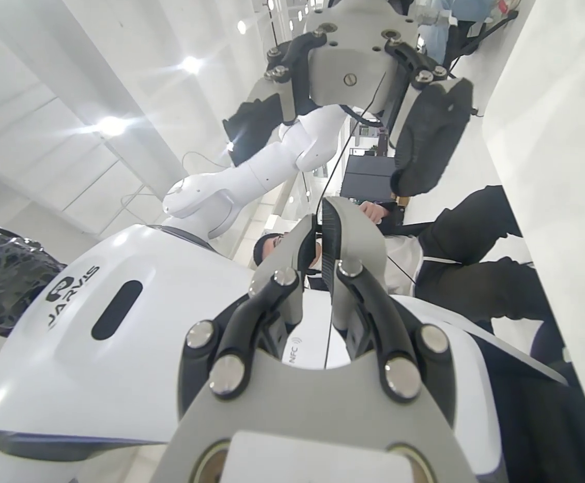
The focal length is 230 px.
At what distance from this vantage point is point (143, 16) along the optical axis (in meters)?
3.376

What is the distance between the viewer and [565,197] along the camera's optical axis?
19.0 centimetres

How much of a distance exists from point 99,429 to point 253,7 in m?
6.605

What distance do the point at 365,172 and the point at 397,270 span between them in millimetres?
2883

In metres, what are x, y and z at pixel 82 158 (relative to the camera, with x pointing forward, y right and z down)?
(3.713, -3.132, -1.288)

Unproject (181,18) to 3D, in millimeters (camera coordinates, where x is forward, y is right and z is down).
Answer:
(3659, -1864, -3780)

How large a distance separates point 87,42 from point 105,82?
482 millimetres

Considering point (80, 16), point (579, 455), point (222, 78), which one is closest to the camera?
point (579, 455)

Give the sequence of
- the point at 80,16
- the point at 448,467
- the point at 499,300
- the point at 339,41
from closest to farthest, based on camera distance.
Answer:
the point at 448,467
the point at 339,41
the point at 499,300
the point at 80,16

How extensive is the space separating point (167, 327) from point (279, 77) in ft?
1.034

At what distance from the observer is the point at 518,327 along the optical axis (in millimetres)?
778

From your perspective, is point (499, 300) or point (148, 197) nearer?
point (499, 300)

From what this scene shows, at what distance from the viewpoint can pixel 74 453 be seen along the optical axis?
0.343 metres

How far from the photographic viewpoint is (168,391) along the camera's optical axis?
303 millimetres

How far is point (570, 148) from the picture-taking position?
7.25 inches

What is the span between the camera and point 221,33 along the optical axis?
4.182 metres

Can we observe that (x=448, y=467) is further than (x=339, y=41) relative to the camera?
No

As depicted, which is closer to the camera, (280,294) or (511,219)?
(280,294)

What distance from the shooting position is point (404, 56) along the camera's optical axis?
4.01 inches

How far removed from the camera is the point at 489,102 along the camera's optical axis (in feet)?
1.104

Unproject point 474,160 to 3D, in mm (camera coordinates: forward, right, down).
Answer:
(1857, 1672, -745)

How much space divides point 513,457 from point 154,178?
529.6 centimetres

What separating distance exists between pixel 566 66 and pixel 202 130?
543.9cm
